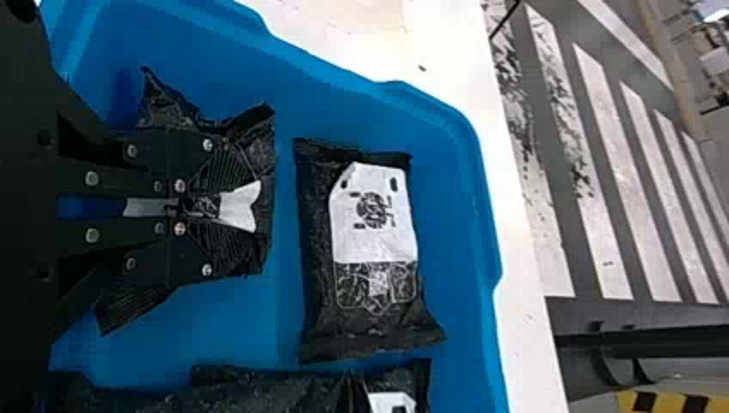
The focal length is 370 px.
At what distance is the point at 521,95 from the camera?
7.680 ft

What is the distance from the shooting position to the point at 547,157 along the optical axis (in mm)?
2259

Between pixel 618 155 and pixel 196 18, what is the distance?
11.814ft

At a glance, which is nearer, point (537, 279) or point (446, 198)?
point (446, 198)

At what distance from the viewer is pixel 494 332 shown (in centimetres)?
22.5

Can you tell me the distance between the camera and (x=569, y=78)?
2981 mm

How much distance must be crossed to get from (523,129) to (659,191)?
7.078 feet

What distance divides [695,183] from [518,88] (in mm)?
3541

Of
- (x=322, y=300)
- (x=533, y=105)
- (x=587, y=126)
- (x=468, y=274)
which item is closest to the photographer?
(x=322, y=300)

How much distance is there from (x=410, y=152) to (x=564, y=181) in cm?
233.4

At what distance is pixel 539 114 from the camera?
2.39 metres

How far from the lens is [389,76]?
355mm

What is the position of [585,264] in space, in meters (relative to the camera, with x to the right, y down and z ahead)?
(1.220, 0.335, 2.097)

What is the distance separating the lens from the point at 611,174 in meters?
2.81

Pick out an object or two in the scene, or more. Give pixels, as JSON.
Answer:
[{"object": "black packet", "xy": [260, 136]}]

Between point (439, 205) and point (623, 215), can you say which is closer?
point (439, 205)

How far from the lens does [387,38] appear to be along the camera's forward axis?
373 mm

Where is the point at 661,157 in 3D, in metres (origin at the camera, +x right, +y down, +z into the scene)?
(3.020, -0.493, 3.832)
